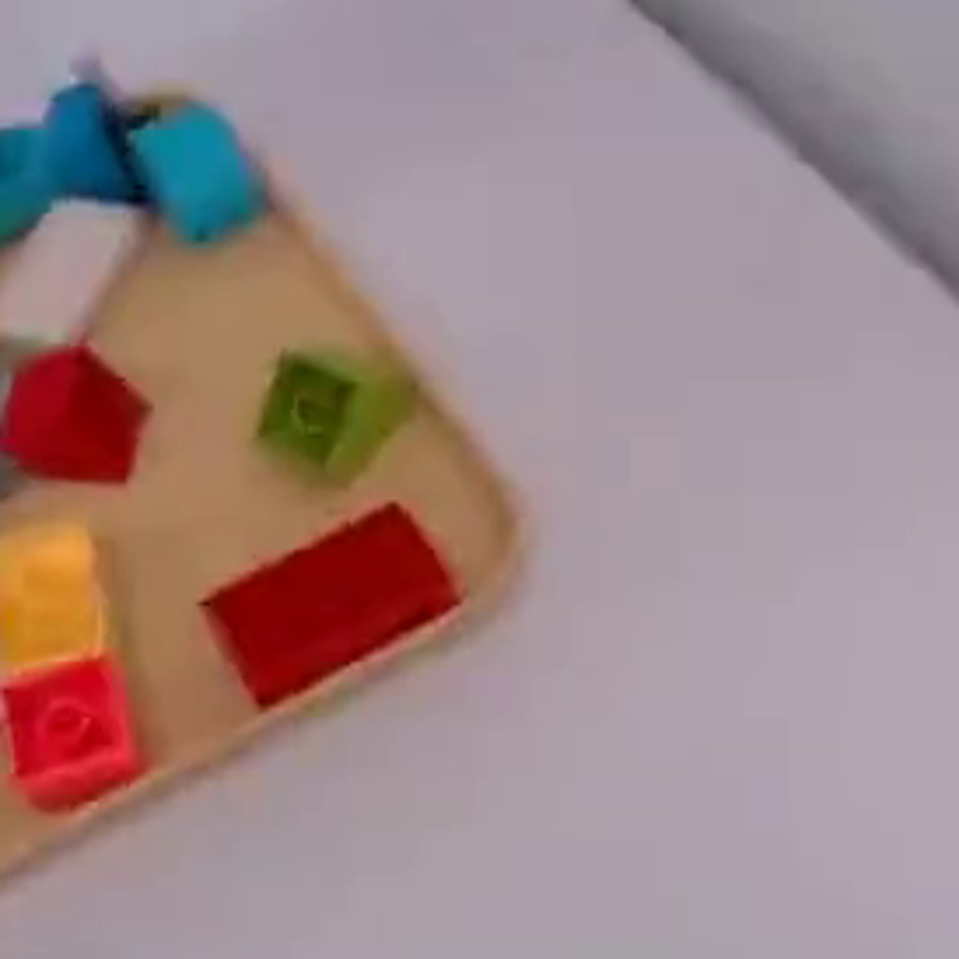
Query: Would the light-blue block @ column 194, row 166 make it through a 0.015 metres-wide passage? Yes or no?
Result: no
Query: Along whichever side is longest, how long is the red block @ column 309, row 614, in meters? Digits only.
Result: 0.062
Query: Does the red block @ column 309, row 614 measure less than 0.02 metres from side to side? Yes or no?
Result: no
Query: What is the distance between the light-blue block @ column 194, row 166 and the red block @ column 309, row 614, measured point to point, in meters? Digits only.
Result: 0.187
